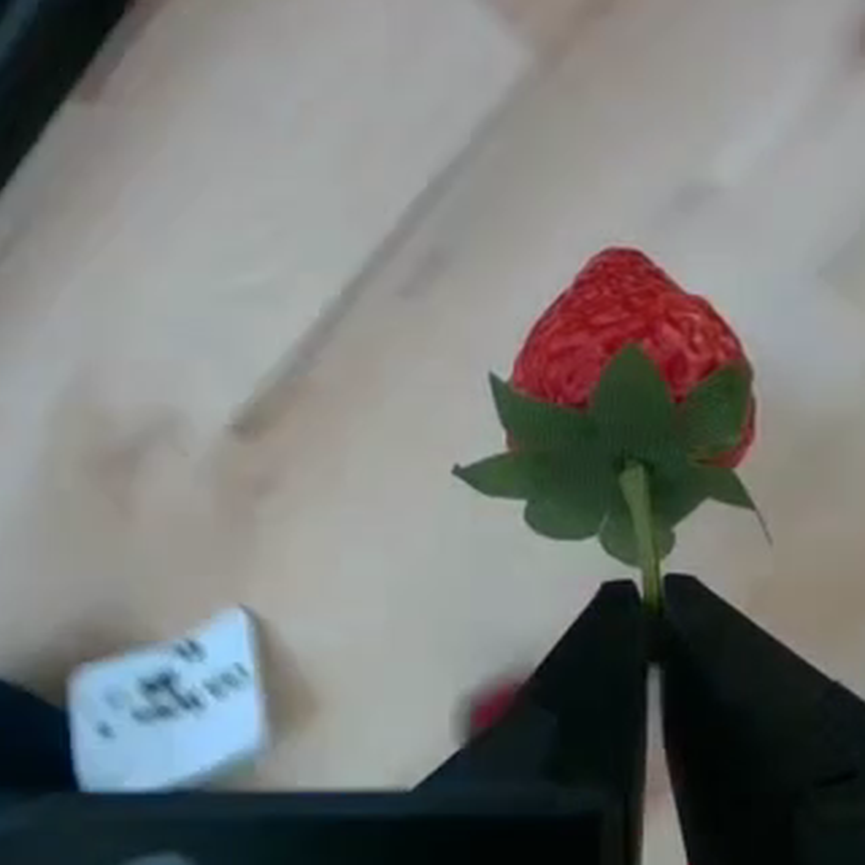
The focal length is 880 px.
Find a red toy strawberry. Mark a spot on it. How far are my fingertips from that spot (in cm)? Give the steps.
Where the fingertips would meet: at (646, 618), depth ≈ 11.0 cm
Red toy strawberry: at (625, 404), depth ≈ 10.4 cm
Forward = object depth − fingertip depth = 10.4 − 11.0 = -0.6 cm
Right of the fingertips ≈ -0.3 cm
Down from the fingertips ≈ -2.6 cm
Straight-line distance = √(forward² + right² + down²) = √((-0.6)² + (-0.3)² + (-2.6)²) = 2.7 cm
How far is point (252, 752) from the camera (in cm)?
19.8
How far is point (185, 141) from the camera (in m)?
0.213
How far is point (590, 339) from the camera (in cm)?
10.8
